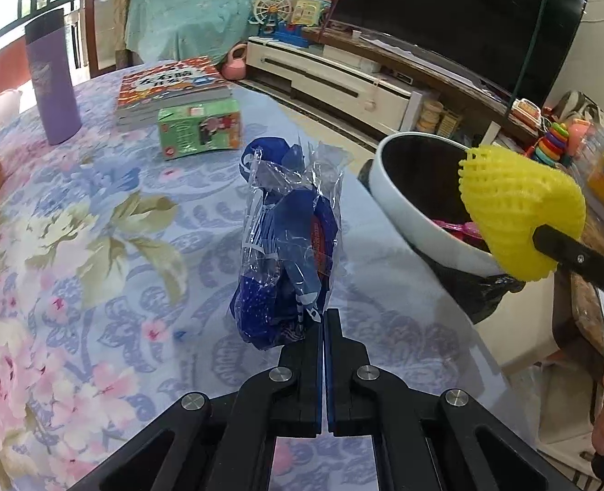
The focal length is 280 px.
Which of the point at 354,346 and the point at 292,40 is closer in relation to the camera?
the point at 354,346

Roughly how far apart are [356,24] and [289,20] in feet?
1.513

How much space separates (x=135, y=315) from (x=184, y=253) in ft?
0.197

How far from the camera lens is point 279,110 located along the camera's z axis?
360 millimetres

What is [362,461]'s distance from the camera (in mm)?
126

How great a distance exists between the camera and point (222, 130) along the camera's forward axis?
0.897 ft

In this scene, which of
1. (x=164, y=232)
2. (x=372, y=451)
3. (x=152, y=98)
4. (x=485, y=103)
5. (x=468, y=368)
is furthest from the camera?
(x=485, y=103)

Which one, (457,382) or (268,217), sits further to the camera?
(457,382)

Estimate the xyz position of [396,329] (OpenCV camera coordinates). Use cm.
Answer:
(6.4, 5.8, 18.2)

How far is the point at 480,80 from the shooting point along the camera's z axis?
34.15 inches

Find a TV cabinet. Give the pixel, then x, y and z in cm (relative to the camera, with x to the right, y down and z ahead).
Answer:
[364, 88], at (25.7, -66.7, 106.0)

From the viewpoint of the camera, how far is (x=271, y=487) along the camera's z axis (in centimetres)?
11.3

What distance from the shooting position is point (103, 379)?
0.443 feet

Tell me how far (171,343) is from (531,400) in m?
0.889

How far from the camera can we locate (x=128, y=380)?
13.9 centimetres

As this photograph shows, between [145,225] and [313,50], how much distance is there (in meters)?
1.391

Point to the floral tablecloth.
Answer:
[66, 262]

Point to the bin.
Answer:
(414, 225)

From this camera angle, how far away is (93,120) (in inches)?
12.90

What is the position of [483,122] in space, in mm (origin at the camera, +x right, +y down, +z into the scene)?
(752, -519, 939)

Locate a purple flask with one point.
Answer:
(52, 79)

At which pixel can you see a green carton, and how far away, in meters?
(201, 134), 0.268 meters
